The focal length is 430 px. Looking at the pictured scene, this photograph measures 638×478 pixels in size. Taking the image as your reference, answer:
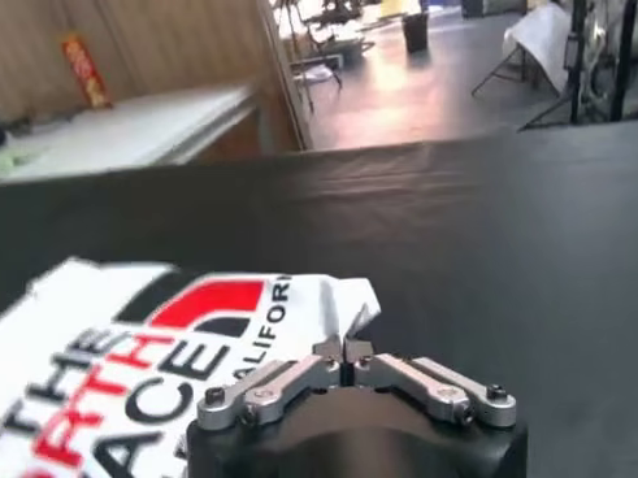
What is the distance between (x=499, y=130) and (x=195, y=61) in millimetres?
1766

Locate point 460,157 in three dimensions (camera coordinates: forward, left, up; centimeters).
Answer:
(41.3, -13.7, 7.8)

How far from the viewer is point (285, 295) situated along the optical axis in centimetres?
28.5

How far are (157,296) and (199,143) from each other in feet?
1.96

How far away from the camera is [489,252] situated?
0.29 metres

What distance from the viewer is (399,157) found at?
452 millimetres

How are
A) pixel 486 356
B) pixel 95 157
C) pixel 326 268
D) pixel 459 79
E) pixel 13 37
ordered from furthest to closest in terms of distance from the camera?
pixel 459 79
pixel 13 37
pixel 95 157
pixel 326 268
pixel 486 356

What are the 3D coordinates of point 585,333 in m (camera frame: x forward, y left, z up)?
(0.216, -0.137, -0.048)

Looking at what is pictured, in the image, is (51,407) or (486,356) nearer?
(486,356)

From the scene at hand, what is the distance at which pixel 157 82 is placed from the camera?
1.40 m

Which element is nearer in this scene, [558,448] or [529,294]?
[558,448]

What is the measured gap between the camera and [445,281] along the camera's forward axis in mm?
277

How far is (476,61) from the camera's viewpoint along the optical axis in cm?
369.1

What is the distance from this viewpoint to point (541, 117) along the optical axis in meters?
2.30

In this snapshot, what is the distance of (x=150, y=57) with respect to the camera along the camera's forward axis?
1.36 meters

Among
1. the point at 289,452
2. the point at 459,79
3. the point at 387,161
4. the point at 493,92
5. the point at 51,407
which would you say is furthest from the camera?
the point at 459,79

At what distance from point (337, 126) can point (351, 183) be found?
2924mm

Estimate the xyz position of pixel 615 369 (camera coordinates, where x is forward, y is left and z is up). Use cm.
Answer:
(19.5, -13.8, -6.1)

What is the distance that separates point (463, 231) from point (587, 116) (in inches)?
85.92

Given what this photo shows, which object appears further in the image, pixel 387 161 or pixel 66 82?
pixel 66 82

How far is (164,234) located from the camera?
1.505 feet

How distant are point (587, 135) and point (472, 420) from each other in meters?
0.34

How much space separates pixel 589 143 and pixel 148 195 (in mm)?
507
